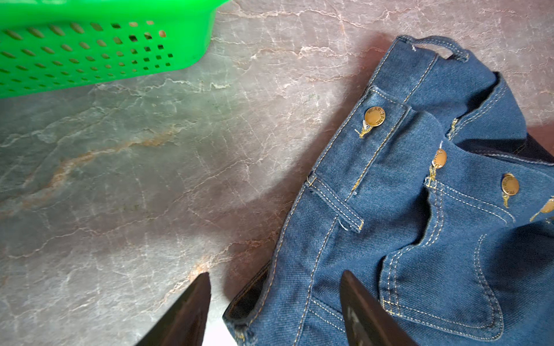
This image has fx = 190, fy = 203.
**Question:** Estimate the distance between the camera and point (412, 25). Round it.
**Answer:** The z-distance from the camera to point (412, 25) is 24 cm.

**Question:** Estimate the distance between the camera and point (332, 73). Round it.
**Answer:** The z-distance from the camera to point (332, 73) is 20 cm.

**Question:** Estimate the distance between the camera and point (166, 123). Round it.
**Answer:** The z-distance from the camera to point (166, 123) is 15 cm.

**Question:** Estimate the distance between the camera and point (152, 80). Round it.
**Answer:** The z-distance from the camera to point (152, 80) is 16 cm.

